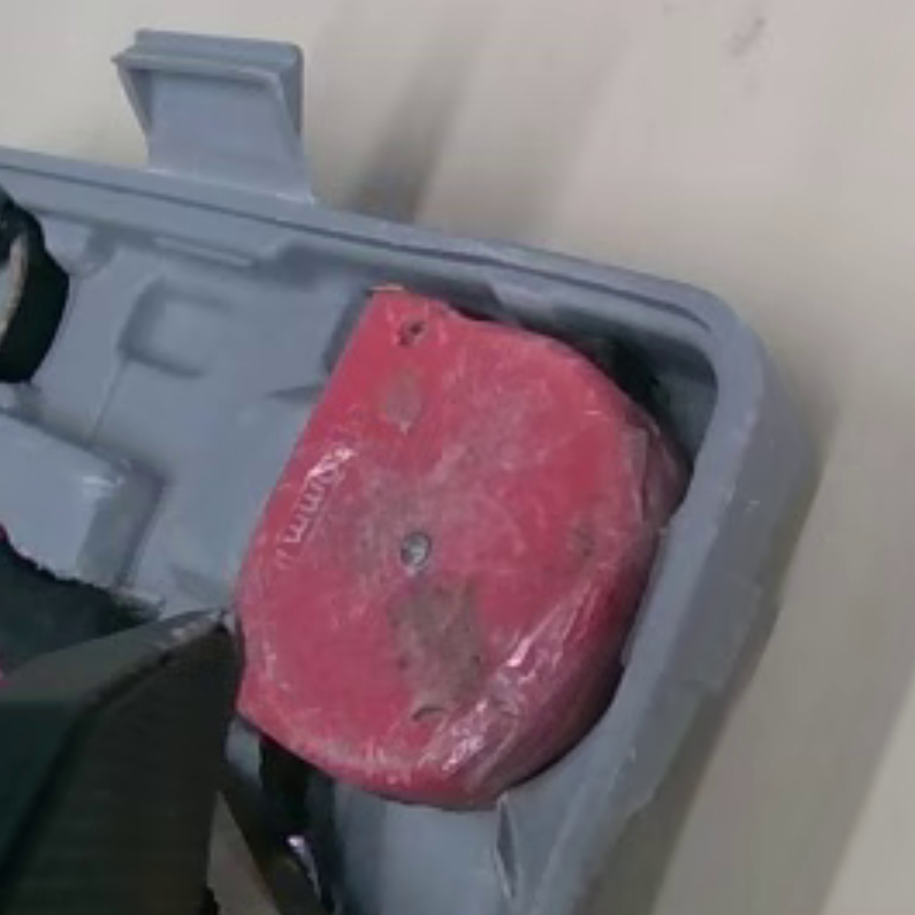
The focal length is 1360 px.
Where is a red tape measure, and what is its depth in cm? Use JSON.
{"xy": [454, 554], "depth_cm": 16.0}
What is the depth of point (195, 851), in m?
0.091
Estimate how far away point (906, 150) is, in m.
0.167
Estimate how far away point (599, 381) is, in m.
0.158
